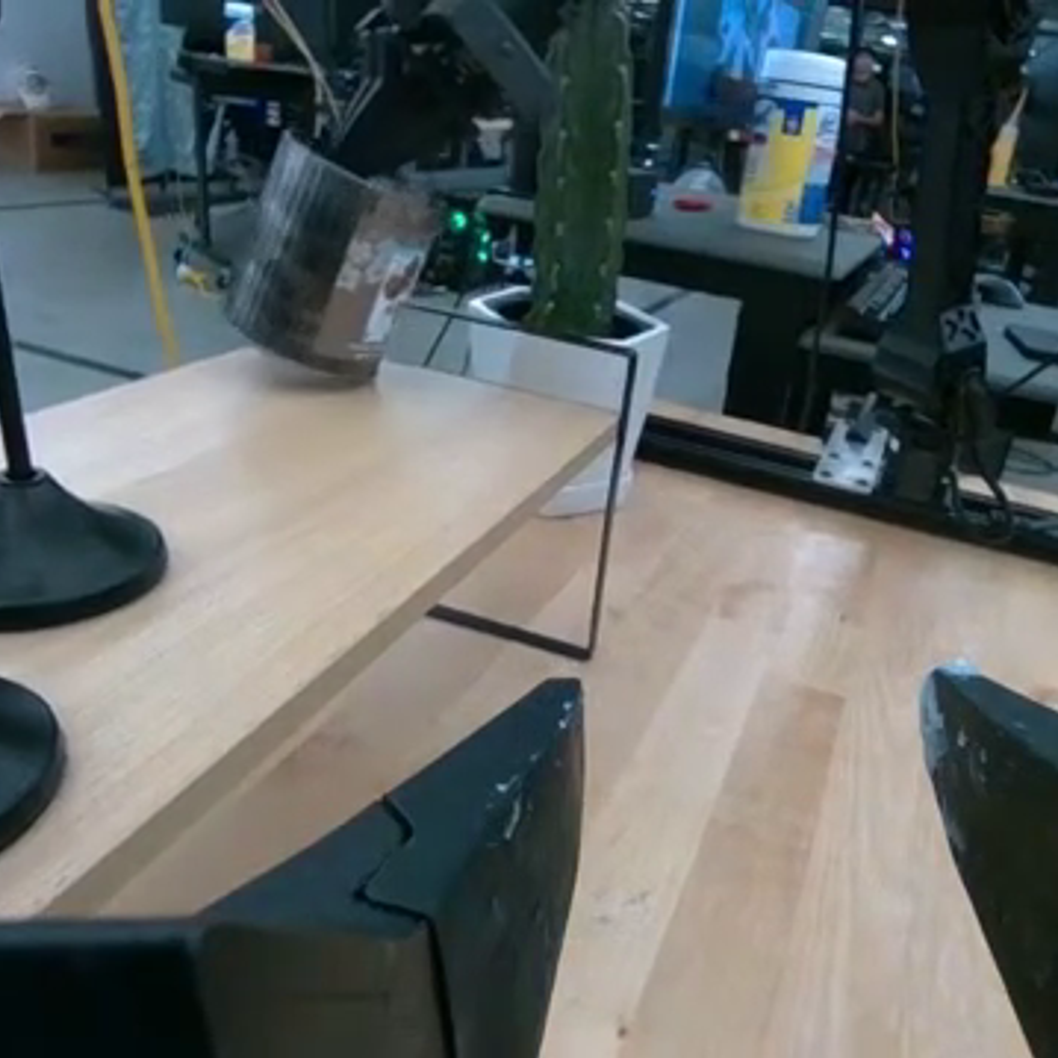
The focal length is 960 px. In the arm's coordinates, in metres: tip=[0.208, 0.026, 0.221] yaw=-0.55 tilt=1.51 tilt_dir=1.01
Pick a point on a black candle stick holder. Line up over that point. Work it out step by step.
Black candle stick holder: pixel (39, 558)
Where the gripper would land: below the picture
Offset right in the picture ≈ -0.169 m
Offset up in the picture ≈ 0.140 m
Picture right, in the arm's axes = (cos(yaw), sin(yaw)) = (cos(-0.55), sin(-0.55)) = (0.853, -0.523)
Picture up, in the arm's axes = (-sin(yaw), cos(yaw)) = (0.523, 0.853)
Move = offset right * picture right + offset up * picture up = -0.169 * (0.853, -0.523) + 0.140 * (0.523, 0.853) = (-0.071, 0.208) m
Target = tip + move = (0.208, 0.026) + (-0.071, 0.208) = (0.137, 0.234) m
Length of the move = sqrt((-0.071)^2 + 0.208^2) = 0.220 m
Lined up already (within 0.02 m)? 0.220 >= 0.02, so no
